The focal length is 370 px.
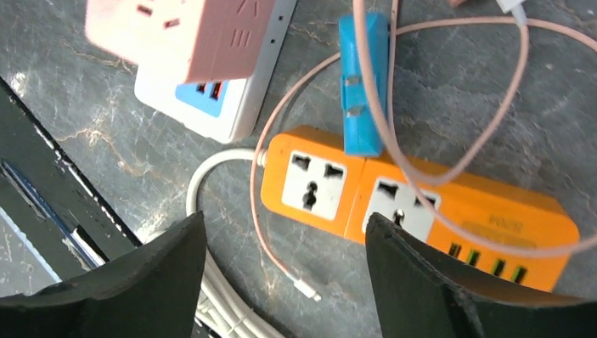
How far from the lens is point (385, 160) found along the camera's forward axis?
192 mm

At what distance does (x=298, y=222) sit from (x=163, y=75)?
137mm

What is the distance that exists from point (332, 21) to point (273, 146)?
7.9cm

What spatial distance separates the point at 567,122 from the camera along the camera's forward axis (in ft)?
0.605

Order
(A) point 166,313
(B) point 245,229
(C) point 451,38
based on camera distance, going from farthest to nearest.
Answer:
(B) point 245,229 → (C) point 451,38 → (A) point 166,313

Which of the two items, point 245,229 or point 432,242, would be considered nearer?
point 432,242

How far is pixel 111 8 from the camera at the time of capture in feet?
0.510

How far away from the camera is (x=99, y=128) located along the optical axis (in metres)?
0.297

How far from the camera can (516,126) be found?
0.632ft

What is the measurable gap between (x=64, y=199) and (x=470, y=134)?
34.4 cm

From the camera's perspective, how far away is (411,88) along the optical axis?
206mm

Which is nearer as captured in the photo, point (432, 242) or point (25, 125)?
point (432, 242)

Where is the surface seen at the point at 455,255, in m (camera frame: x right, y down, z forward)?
(0.081, 0.045, 0.190)

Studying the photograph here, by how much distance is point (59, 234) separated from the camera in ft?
1.134

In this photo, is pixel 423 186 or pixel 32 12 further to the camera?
pixel 32 12

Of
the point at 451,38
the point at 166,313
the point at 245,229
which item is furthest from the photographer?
the point at 245,229

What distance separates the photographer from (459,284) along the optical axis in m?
0.077

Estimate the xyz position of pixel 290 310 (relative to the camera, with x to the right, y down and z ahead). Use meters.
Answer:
(-0.007, 0.107, 0.275)

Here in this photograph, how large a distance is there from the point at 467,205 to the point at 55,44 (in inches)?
12.67

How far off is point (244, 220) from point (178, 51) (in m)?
0.147

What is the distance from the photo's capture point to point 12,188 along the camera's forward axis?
0.353 metres

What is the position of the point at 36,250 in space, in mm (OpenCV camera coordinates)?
(-269, 84, 365)

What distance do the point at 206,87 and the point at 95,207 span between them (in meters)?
0.186
